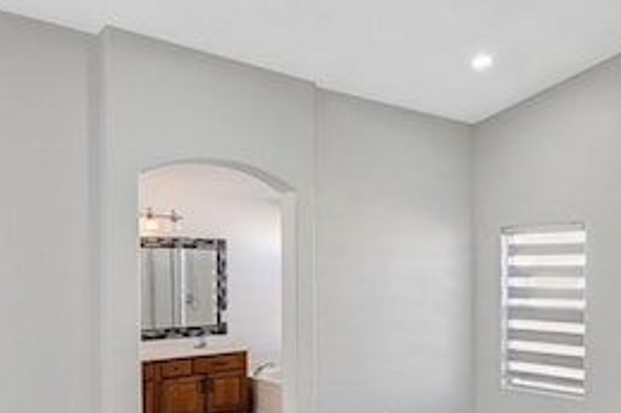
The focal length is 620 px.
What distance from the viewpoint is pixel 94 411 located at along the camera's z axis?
4.05 m

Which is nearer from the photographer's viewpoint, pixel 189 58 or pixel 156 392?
pixel 189 58

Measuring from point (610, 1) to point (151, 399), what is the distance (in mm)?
5443

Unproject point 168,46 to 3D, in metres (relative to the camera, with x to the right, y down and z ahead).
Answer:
(-0.80, -0.96, 4.38)

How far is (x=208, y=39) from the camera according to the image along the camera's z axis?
4.34 metres

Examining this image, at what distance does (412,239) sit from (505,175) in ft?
3.60

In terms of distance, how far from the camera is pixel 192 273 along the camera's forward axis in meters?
7.56

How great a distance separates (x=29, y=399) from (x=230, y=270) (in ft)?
13.0

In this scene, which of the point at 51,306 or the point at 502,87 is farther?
the point at 502,87

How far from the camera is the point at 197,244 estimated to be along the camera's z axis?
24.9 ft

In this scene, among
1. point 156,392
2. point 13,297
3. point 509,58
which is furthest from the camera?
point 156,392

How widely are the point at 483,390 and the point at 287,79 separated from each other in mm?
3276

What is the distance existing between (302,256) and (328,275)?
283mm

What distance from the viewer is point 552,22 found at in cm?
423

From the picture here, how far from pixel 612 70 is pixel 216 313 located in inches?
201

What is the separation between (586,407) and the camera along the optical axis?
4675mm

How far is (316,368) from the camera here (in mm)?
4777

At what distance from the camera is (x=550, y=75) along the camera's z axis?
5015 mm

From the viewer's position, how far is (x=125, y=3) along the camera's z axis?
156 inches

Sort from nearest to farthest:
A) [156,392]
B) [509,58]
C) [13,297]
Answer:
[13,297]
[509,58]
[156,392]

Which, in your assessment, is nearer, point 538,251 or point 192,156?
point 192,156

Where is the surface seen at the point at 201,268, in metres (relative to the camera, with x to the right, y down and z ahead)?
(-1.12, 0.74, 7.60)

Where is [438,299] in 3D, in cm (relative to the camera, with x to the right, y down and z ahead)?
(118, 86, 555)
